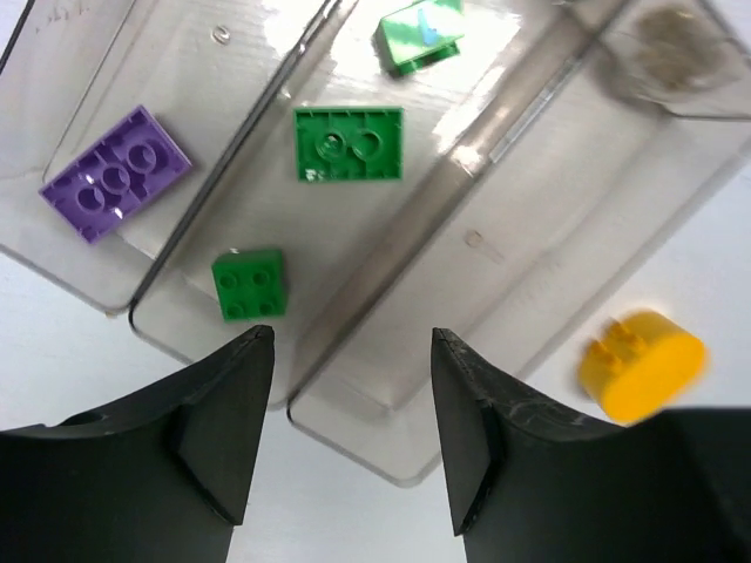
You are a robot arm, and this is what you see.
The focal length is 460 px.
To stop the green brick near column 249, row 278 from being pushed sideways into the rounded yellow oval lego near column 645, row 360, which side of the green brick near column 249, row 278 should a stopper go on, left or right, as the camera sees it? Right
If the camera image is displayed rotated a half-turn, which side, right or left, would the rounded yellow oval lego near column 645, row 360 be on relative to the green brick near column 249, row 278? Left
